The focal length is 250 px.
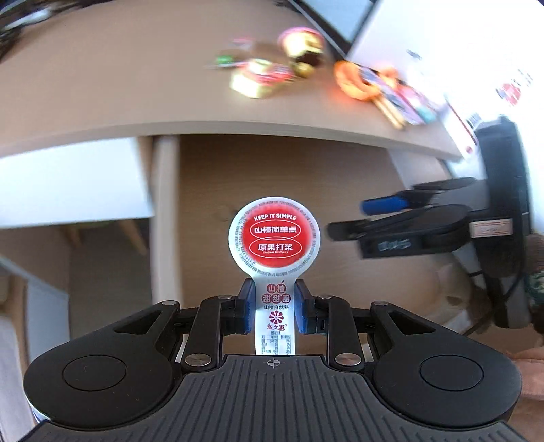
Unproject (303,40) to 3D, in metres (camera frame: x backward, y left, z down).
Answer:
(-0.272, -0.040, -0.245)

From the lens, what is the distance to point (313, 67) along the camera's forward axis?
11.56 inches

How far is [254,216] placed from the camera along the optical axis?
13.8 centimetres

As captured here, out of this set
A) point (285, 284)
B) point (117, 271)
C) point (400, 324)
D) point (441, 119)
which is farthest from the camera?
point (117, 271)

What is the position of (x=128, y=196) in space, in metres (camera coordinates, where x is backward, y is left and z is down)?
(-0.297, 0.194, -0.038)

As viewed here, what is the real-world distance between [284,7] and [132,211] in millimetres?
595

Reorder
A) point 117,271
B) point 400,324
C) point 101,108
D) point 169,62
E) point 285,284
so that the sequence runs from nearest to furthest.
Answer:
point 400,324 < point 285,284 < point 101,108 < point 169,62 < point 117,271

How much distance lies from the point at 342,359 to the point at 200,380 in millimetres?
38

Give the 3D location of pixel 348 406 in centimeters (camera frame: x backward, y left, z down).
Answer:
(-4.3, -1.6, 4.0)

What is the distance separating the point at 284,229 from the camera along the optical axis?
13.8 cm

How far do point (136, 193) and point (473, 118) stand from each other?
0.531 meters

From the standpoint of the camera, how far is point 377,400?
4.4 centimetres

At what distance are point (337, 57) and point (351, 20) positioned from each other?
87 millimetres

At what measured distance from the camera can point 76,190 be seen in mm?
252

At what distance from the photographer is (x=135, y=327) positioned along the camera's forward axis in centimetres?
7.3

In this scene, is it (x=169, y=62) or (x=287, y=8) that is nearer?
(x=169, y=62)

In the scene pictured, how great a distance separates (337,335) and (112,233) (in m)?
1.062

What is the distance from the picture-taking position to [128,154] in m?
0.230

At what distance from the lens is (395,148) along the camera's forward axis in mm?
310

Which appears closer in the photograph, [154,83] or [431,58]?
[154,83]

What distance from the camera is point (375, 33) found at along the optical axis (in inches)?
10.58

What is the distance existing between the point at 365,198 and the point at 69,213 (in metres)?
0.470

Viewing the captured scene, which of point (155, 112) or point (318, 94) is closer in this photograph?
point (155, 112)
